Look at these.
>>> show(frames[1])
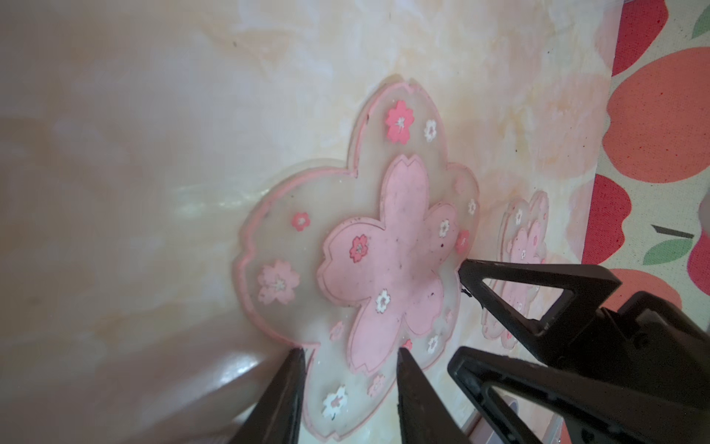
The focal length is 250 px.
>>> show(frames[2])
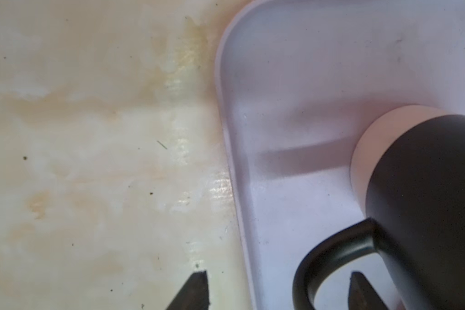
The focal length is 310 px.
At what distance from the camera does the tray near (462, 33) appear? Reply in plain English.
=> In camera coordinates, the tray near (462, 33) has a depth of 16.4 cm.
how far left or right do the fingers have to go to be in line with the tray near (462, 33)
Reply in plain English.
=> The left-right offset of the tray near (462, 33) with respect to the end effector is 10.1 cm to the right.
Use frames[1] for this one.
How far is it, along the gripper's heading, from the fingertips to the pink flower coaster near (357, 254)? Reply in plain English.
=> Projected onto the approach axis, the distance from the fingertips to the pink flower coaster near (357, 254) comes to 3.0 cm.
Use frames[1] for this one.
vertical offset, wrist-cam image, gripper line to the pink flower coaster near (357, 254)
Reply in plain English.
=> Aligning the fingers with the pink flower coaster near (357, 254), as seen in the wrist camera, takes a vertical move of 2.5 cm up.
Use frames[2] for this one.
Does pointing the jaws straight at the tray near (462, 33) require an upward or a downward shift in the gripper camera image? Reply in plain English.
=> In the camera picture, the jaws need to travel toward the tray near (462, 33) by going up.
